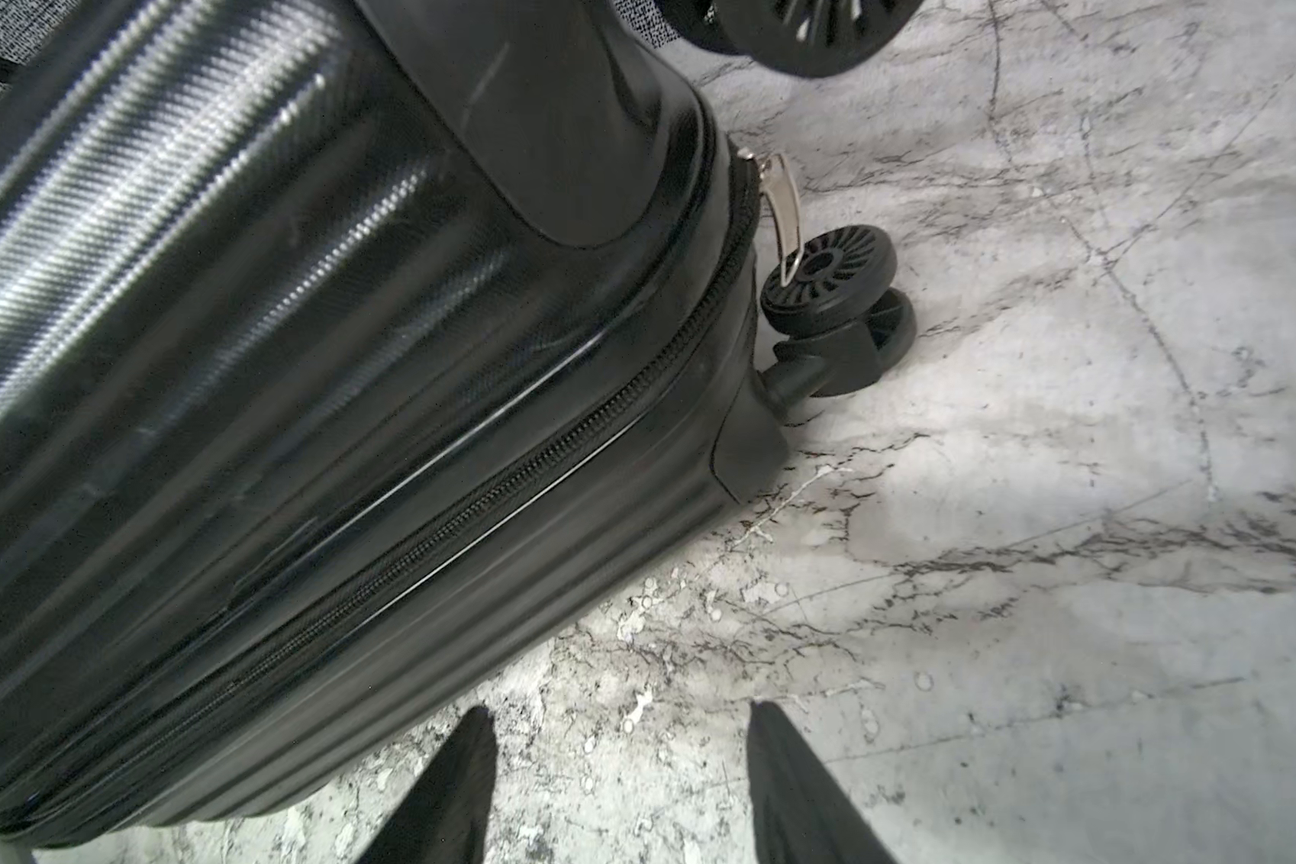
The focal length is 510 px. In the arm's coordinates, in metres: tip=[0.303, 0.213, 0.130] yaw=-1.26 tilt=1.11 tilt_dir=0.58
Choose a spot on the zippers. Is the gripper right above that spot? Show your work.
Zippers: pixel (469, 512)
Spot straight below the gripper: (786, 770)
Error right in the picture: about -0.045 m
Error up in the picture: about 0.052 m
Picture right, in the arm's axes = (cos(yaw), sin(yaw)) = (cos(-1.26), sin(-1.26)) = (0.306, -0.952)
Picture up, in the arm's axes = (-sin(yaw), cos(yaw)) = (0.952, 0.306)
Move = error right * picture right + error up * picture up = -0.045 * (0.306, -0.952) + 0.052 * (0.952, 0.306) = (0.036, 0.059) m
Goal = tip + move = (0.303, 0.213) + (0.036, 0.059) = (0.339, 0.272) m
Length of the move = sqrt(0.036^2 + 0.059^2) = 0.069 m
Lined up (within 0.02 m)? 0.069 >= 0.02, so no
